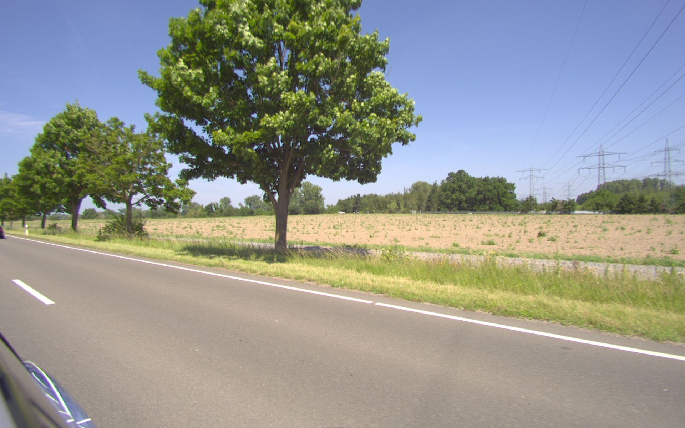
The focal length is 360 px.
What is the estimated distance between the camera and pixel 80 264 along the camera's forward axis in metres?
12.3

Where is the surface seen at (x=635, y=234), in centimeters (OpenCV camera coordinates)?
(2206, 155, 2629)

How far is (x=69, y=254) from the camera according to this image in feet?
52.1

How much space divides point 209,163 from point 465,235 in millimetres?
22260

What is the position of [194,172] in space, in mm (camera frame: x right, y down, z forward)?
(-5859, -1589, 14574)

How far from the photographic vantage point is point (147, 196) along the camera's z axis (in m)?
24.6

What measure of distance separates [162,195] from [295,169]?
16361 mm

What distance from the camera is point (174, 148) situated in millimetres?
13175

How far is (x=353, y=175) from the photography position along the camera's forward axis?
15.4 meters

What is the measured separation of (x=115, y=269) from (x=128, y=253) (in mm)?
6279

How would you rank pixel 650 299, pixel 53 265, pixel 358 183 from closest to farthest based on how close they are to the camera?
pixel 650 299, pixel 53 265, pixel 358 183

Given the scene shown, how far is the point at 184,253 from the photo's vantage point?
50.0 feet

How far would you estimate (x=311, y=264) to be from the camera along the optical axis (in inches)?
426

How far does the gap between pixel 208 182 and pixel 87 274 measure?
623 cm

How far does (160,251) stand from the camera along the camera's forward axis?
53.0ft

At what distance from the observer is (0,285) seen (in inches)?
328

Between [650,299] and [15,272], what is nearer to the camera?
[650,299]

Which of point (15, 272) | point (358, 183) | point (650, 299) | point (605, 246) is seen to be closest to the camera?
point (650, 299)

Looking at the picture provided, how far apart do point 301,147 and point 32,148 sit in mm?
34167

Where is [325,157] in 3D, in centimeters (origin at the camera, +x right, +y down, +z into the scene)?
(-36, -160, 1064)

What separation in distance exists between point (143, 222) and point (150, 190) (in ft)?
10.8

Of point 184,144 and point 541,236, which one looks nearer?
point 184,144
